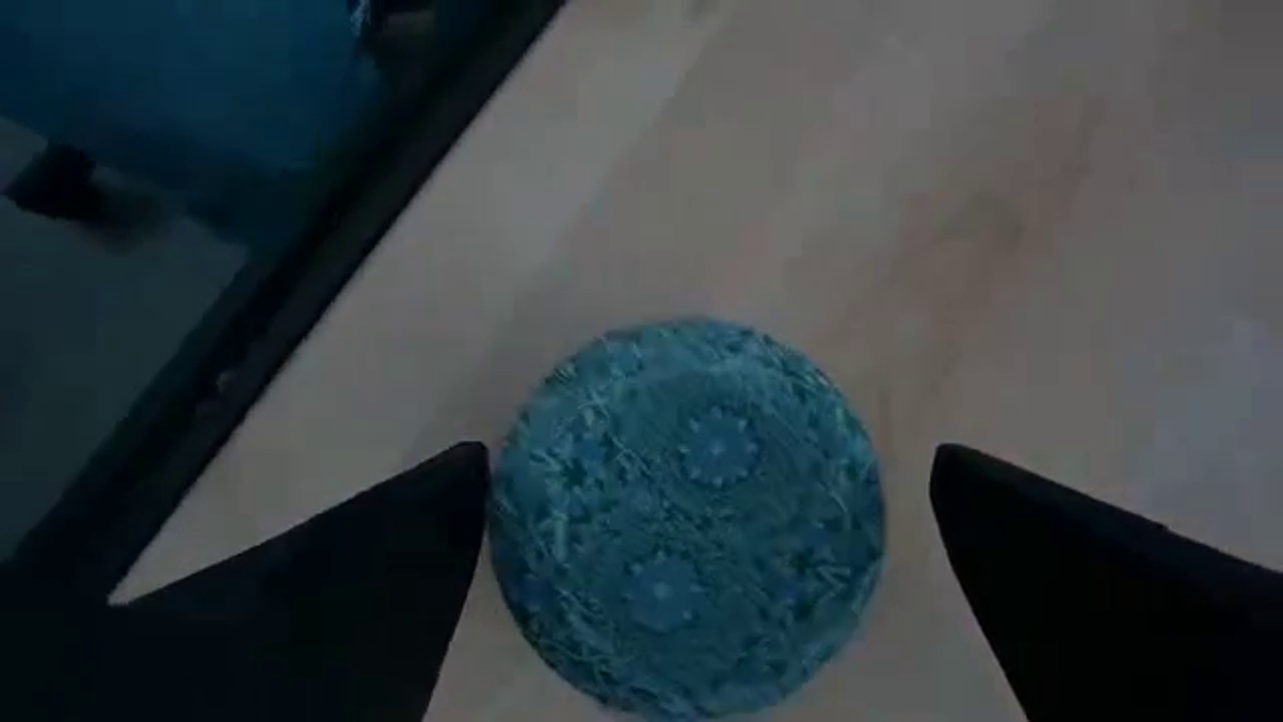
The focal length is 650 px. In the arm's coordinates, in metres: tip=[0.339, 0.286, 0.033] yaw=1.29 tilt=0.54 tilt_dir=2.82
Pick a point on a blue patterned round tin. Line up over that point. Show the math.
Blue patterned round tin: pixel (682, 510)
Going straight down, the gripper lands at: (709, 475)
Gap right in the image ≈ -0.006 m
Gap up in the image ≈ -0.006 m
Image right, in the arm's axes = (cos(yaw), sin(yaw)) = (cos(1.29), sin(1.29)) = (0.277, 0.961)
Image up, in the arm's axes = (-sin(yaw), cos(yaw)) = (-0.961, 0.277)
Move = gap right × image right + gap up × image up = -0.006 × (0.277, 0.961) + (-0.006) × (-0.961, 0.277) = (0.004, -0.007) m
New position = tip + move = (0.339, 0.286) + (0.004, -0.007) = (0.343, 0.279) m
Length of the move = √(0.004² + (-0.007)²) = 0.008 m
Lined up before moving (within 0.02 m)? 0.008 < 0.02, so yes
